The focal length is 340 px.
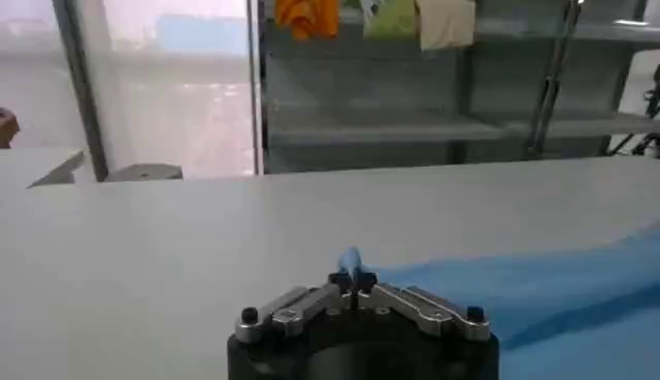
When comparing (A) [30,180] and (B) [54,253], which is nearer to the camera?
(B) [54,253]

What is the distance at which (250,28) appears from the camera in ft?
4.58

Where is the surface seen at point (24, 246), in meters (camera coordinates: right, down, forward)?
(-0.312, 0.053, 0.343)

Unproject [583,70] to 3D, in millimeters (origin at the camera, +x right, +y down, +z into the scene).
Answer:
(1267, -620, 1695)

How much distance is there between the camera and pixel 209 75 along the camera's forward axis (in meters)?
1.47

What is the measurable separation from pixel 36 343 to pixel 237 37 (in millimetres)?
1429

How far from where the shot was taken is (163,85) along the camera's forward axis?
1.46 metres

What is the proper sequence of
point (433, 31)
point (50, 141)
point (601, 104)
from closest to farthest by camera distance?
point (433, 31) < point (50, 141) < point (601, 104)

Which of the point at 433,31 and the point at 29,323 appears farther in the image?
the point at 433,31

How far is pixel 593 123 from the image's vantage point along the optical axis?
1.48 metres

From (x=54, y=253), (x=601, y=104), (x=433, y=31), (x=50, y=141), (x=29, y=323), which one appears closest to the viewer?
(x=29, y=323)

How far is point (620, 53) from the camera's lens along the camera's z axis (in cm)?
170.6

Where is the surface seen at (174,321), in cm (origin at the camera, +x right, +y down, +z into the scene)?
(-12.0, 9.8, 26.0)

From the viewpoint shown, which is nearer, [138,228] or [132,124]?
[138,228]

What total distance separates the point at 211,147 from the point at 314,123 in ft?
2.08

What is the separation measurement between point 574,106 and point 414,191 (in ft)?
5.76

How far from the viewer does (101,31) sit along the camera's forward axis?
4.413 feet

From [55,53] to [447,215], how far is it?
5.415 feet

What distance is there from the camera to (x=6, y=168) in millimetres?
532

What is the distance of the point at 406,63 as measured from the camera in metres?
1.45

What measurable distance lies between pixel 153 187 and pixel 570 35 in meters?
1.26

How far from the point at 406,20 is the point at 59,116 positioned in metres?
1.45

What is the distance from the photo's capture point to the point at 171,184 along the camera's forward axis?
0.51 metres
